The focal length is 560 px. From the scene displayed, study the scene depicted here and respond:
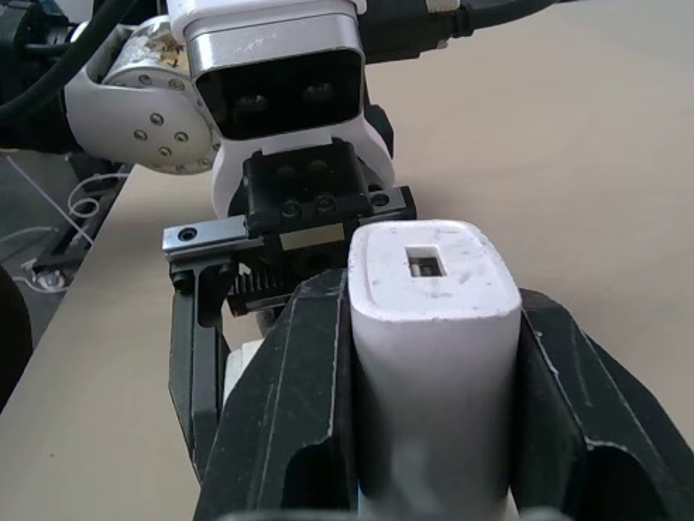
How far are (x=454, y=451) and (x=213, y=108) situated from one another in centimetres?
10.8

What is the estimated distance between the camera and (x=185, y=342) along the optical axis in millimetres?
147

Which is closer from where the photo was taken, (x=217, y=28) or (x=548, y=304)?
(x=548, y=304)

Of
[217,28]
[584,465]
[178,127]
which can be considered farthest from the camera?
[178,127]

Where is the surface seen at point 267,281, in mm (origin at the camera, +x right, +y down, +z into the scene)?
(-24, 6, 172)

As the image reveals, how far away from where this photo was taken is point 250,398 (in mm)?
64

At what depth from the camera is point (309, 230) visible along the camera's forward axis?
0.523ft

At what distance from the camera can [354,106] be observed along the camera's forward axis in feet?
0.521

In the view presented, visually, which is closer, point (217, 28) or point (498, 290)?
point (498, 290)

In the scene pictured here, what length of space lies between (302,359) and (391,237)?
2.8 centimetres

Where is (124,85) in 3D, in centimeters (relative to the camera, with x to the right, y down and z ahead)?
(-9.5, -7.5, 23.9)

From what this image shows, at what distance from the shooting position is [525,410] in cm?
7.1

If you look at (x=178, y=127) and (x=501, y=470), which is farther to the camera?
(x=178, y=127)

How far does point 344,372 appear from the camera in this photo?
0.067 m

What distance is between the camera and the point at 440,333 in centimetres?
6.8

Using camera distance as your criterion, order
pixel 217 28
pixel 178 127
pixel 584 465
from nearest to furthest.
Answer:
1. pixel 584 465
2. pixel 217 28
3. pixel 178 127

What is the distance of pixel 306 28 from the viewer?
0.130m

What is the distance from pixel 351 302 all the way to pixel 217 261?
97 millimetres

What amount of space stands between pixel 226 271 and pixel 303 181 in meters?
0.034

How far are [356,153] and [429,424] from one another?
11.8 cm

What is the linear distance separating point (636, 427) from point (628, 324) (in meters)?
0.162

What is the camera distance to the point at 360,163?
0.190 m

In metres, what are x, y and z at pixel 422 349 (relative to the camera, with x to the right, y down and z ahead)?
(0.009, 0.011, 0.069)
